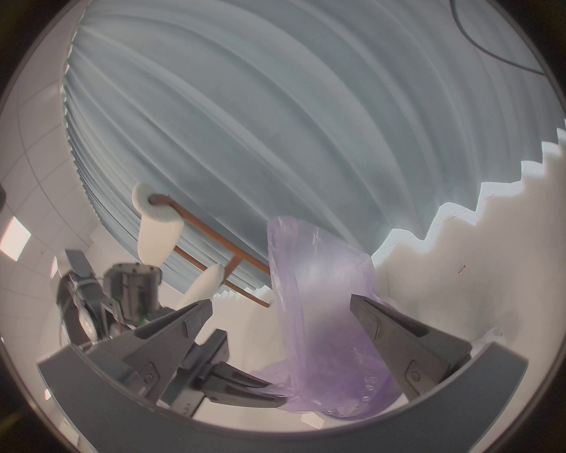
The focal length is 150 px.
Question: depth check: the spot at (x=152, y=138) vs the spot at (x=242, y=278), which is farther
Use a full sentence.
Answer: For the spot at (x=152, y=138) versus the spot at (x=242, y=278), the deeper object is the spot at (x=242, y=278).

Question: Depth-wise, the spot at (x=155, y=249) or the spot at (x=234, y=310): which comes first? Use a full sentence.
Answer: Of the spot at (x=155, y=249) and the spot at (x=234, y=310), the lower depth value goes to the spot at (x=155, y=249).

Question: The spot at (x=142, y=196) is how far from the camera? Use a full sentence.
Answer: Judging by eye, the spot at (x=142, y=196) is 30.7 centimeters from the camera.

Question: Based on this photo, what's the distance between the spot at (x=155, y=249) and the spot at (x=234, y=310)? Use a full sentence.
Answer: As the crow flies, the spot at (x=155, y=249) to the spot at (x=234, y=310) is 83.1 centimeters.

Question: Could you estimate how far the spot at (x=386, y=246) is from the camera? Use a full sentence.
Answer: The camera is separated from the spot at (x=386, y=246) by 50.8 centimeters.

